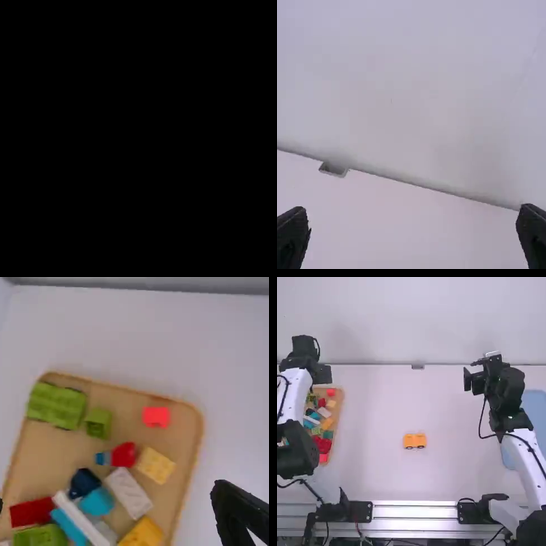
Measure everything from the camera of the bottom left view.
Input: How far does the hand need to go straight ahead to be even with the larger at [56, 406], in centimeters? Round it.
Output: Ignoring sideways offset, the larger at [56, 406] is ahead of the fingertips along the gripper's pointing direction by 23 centimeters.
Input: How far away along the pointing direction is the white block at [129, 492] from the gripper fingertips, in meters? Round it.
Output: Depth-wise, along the approach, the white block at [129, 492] lies in front of the fingers by 0.14 meters.
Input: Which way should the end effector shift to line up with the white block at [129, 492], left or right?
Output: With respect to the fingers, the white block at [129, 492] is located on the right.
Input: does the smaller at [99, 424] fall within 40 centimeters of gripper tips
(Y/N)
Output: Y.
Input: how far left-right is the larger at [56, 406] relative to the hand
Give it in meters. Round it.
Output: In the left-right direction, the larger at [56, 406] is displaced from the claw by 0.07 meters to the left.
